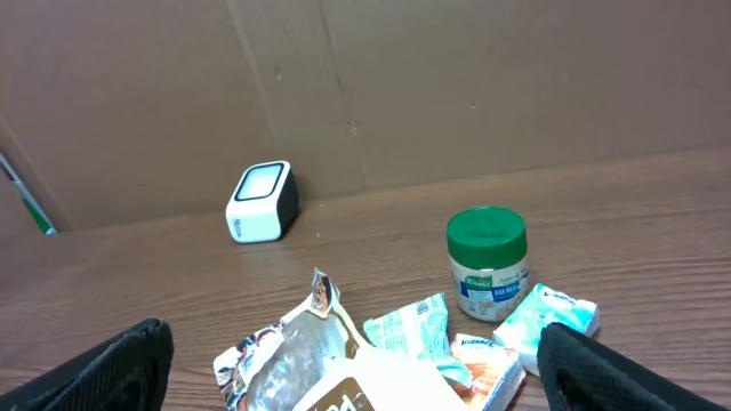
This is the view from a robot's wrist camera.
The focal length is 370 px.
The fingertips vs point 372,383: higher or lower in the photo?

The fingertips are higher in the photo.

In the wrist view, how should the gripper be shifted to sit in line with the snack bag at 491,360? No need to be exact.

Move 4 in to the right and 6 in down to align with the snack bag at 491,360.

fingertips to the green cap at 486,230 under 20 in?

yes

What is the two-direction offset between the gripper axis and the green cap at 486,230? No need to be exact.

The sideways and vertical offset from the gripper's axis to the green cap at 486,230 is 4 in to the right and 3 in down.

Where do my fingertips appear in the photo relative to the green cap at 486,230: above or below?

In the photo, the fingertips are below the green cap at 486,230.

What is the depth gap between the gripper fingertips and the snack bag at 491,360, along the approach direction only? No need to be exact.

Approximately 5 in.

